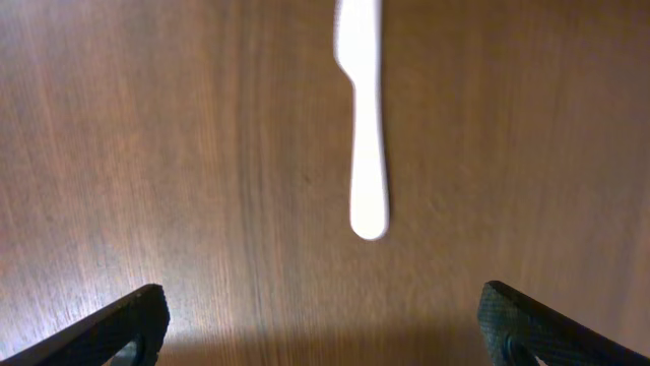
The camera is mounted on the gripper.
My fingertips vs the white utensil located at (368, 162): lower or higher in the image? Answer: lower
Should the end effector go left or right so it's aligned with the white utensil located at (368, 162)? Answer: right
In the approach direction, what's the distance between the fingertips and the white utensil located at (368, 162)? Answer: 0.117 meters
